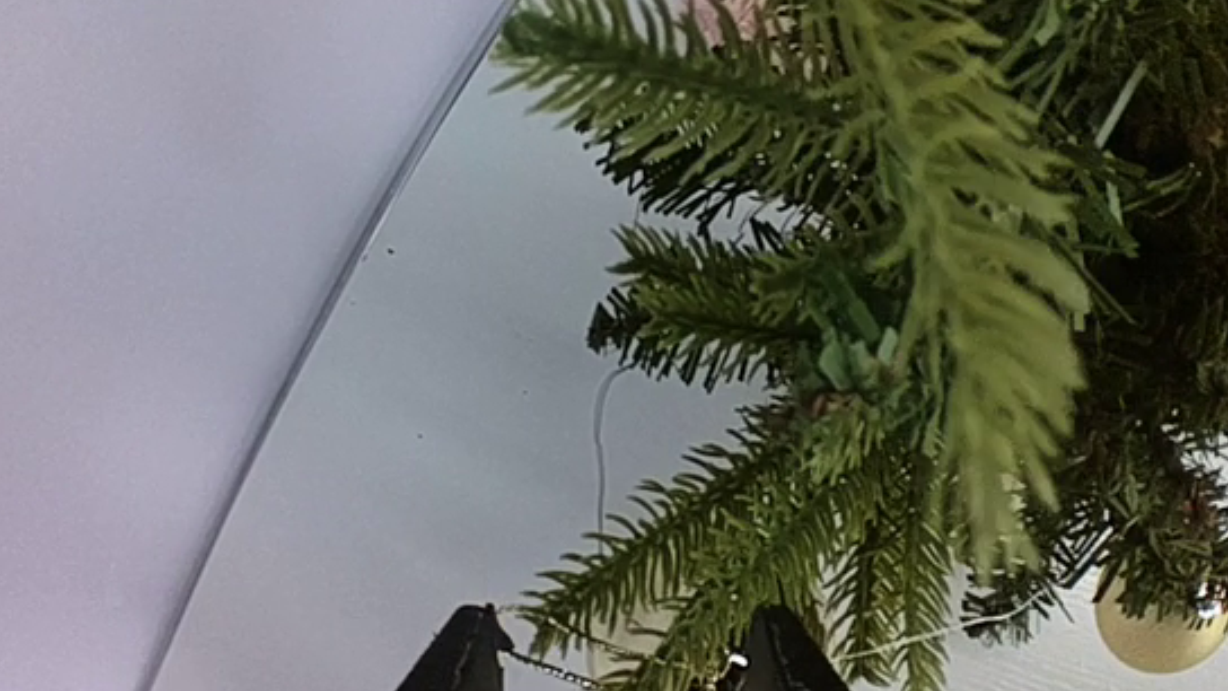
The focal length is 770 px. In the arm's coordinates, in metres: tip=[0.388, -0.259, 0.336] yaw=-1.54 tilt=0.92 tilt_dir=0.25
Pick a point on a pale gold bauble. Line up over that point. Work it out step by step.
Pale gold bauble: pixel (1159, 646)
Going straight down, the gripper lands at: (677, 631)
Offset right in the image: about 0.139 m
Offset up in the image: about -0.032 m
Image right, in the arm's axes = (cos(yaw), sin(yaw)) = (cos(-1.54), sin(-1.54)) = (0.031, -1.000)
Image up, in the arm's axes = (-sin(yaw), cos(yaw)) = (1.000, 0.031)
Move = offset right * image right + offset up * image up = 0.139 * (0.031, -1.000) + (-0.032) * (1.000, 0.031) = (-0.028, -0.140) m
Target = tip + move = (0.388, -0.259) + (-0.028, -0.140) = (0.360, -0.399) m
Distance to move = sqrt((-0.028)^2 + (-0.140)^2) = 0.143 m
Lined up before the move (within 0.02 m)? 0.143 >= 0.02, so no
